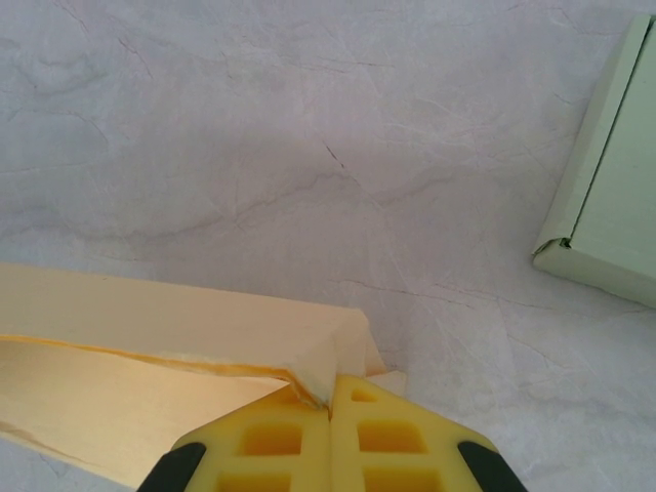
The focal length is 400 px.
Input: Using depth, how far is the spot at pixel 65,174 from the spot at pixel 482,157, in m?
Output: 0.274
Input: In this photo, does the spot at pixel 380,398 lie less than 0.12 m from the point the shot was taken from? (yes/no)
Output: Yes.
Input: Camera distance of the spot at pixel 482,157, in m?
Output: 0.207
